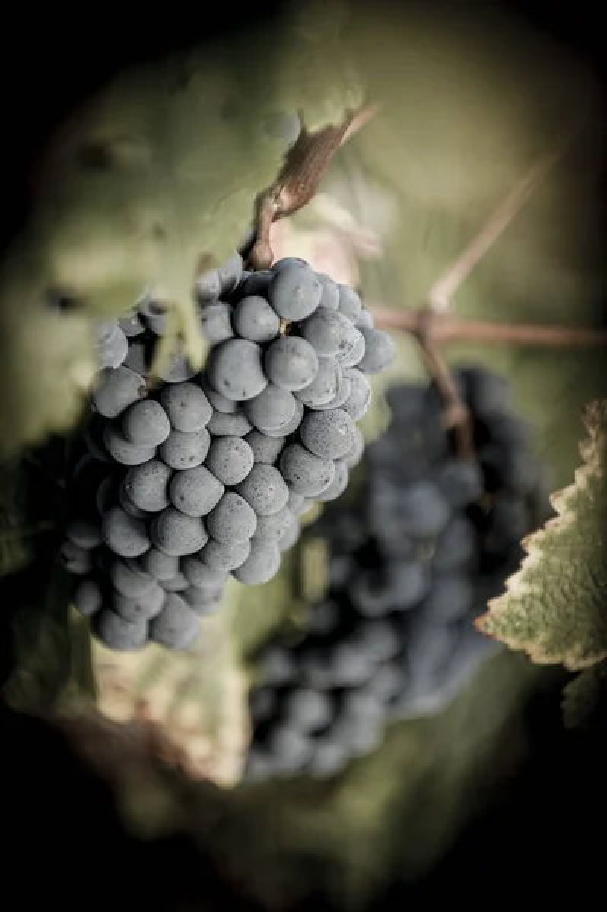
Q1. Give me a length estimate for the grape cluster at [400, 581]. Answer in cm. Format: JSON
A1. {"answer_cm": 14.8}

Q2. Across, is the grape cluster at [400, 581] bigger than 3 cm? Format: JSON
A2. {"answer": true}

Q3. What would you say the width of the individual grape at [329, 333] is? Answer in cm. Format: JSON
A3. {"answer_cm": 1.3}

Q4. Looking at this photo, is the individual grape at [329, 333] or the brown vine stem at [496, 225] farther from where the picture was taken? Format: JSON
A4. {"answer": "brown vine stem"}

